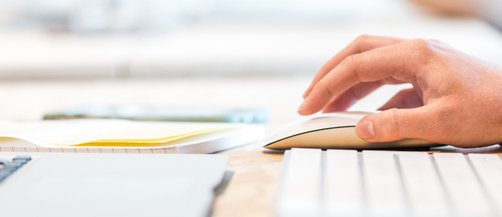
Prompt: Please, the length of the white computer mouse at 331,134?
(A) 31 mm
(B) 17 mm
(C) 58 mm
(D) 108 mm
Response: D

